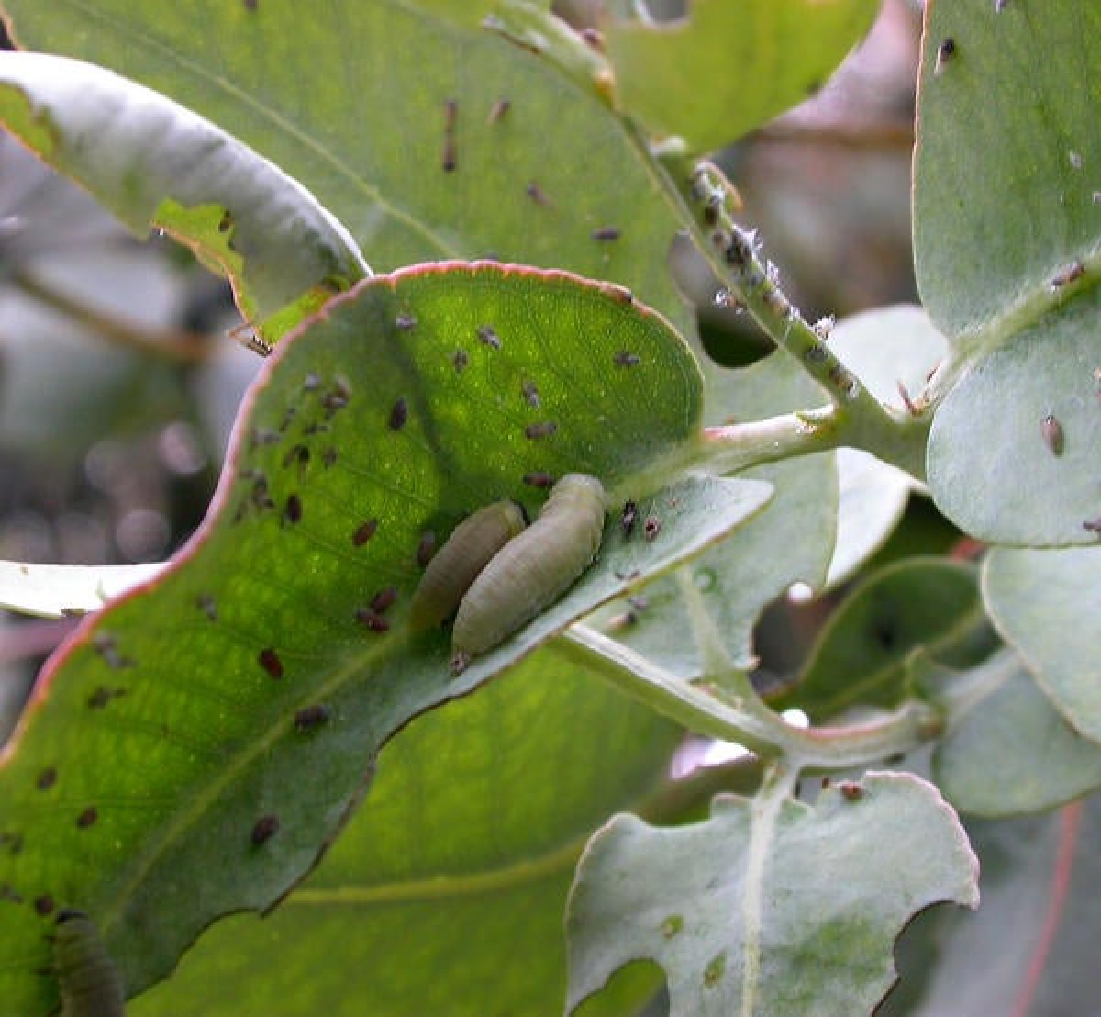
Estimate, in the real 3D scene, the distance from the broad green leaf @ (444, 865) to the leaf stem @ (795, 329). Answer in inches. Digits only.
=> 2.1
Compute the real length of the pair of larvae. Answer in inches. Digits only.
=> 0.5
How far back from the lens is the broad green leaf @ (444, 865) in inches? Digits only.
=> 6.9
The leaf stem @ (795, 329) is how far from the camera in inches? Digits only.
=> 5.6
